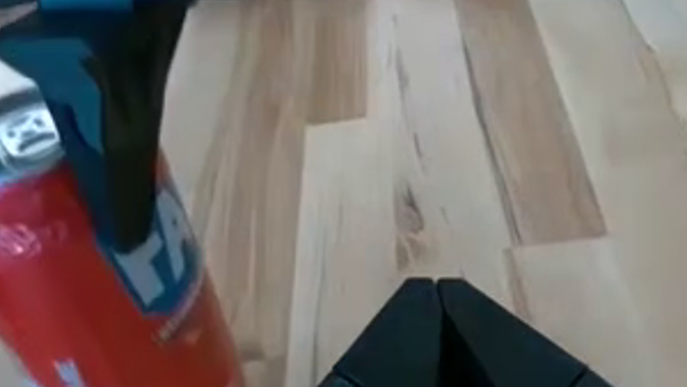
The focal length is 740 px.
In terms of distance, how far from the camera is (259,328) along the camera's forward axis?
300 millimetres

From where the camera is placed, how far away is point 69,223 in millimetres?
193

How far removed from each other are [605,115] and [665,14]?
98mm

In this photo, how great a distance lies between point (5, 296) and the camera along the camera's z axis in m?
0.199

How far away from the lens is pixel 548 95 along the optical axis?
0.374 m

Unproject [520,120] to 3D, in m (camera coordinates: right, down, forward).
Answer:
(0.088, -0.036, 0.364)

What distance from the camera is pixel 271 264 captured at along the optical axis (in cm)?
32.4

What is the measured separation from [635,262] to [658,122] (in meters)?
0.089

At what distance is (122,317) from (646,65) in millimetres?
294

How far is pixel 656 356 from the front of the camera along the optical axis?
256mm

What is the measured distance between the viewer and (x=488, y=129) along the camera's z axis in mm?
364

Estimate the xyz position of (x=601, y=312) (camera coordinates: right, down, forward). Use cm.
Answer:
(9.6, 4.4, 27.4)

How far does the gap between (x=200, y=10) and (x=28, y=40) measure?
37.0 centimetres

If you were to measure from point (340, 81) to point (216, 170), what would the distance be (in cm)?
9.0

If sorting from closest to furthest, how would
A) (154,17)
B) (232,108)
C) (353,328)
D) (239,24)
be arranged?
(154,17)
(353,328)
(232,108)
(239,24)

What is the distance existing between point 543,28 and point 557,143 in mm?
102

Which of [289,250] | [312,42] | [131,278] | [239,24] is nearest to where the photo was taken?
[131,278]

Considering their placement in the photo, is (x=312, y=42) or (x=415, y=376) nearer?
(x=415, y=376)

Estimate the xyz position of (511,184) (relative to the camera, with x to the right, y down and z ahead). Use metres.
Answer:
(0.076, -0.004, 0.333)

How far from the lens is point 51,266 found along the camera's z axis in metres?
0.195

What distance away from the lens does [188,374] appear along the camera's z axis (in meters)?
0.236

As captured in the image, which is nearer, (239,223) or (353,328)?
(353,328)

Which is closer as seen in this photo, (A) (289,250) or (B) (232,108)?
(A) (289,250)
